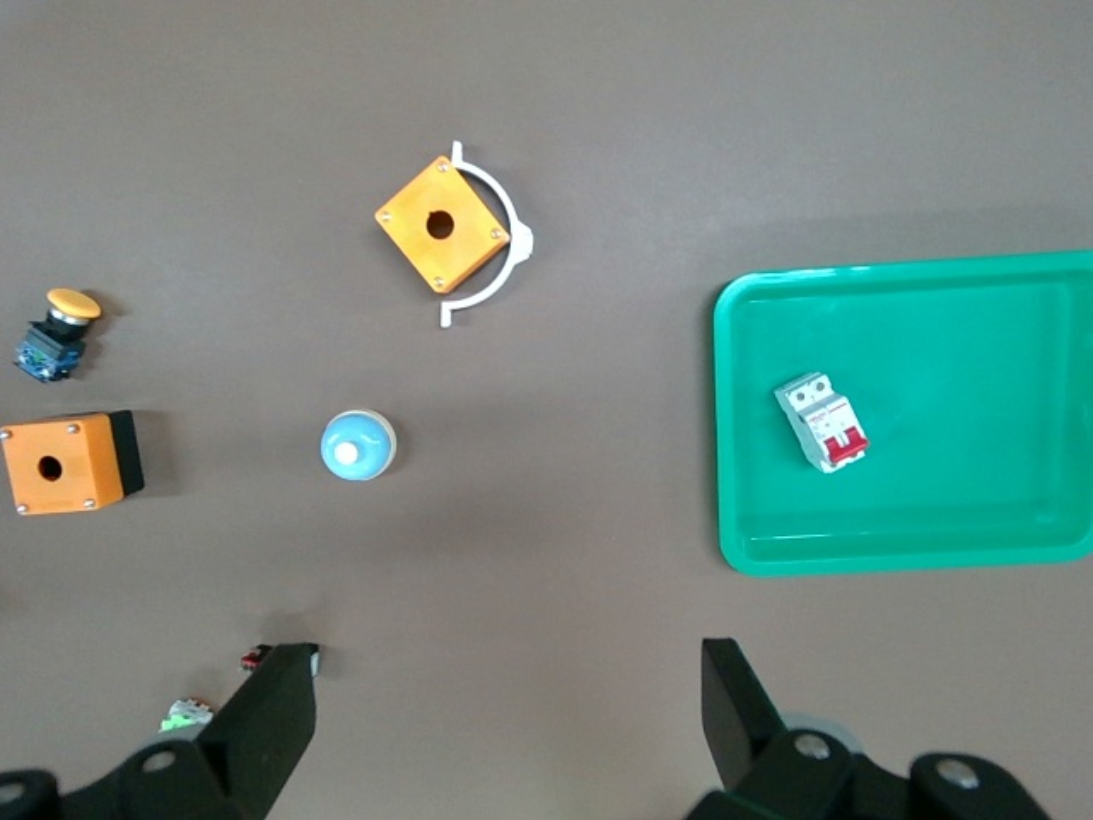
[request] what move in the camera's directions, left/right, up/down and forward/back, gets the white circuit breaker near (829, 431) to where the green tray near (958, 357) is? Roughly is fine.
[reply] 14 centimetres right, 6 centimetres up, 5 centimetres forward
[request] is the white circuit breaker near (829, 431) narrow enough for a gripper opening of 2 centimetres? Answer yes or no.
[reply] No
